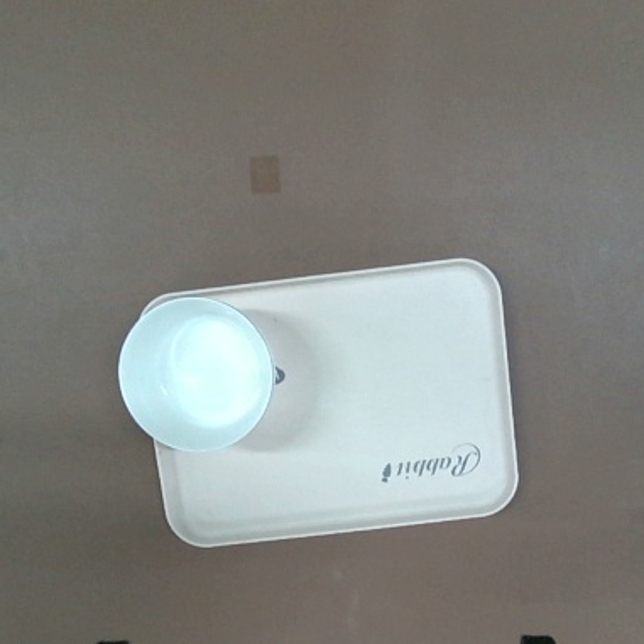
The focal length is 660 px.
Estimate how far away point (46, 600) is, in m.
0.58
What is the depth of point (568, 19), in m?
0.52
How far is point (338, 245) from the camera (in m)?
0.55
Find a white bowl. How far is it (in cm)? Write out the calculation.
Position in the image: (193, 369)
Edge pixels: (119, 374), (274, 374)
Size in the image = 274 − 119 = 155 px
True size ≈ 11.9 cm
Distance from the camera = focal length × true size ÷ size in the image = 660 × 11.9 ÷ 155 = 50.7 cm
